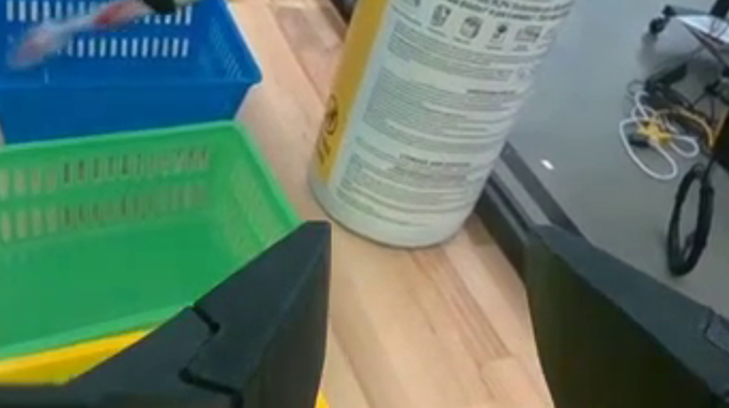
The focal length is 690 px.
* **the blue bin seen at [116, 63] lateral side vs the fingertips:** left
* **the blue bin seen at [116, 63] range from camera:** 18.9 inches
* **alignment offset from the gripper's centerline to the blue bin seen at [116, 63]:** left by 7.6 inches, down by 2.7 inches
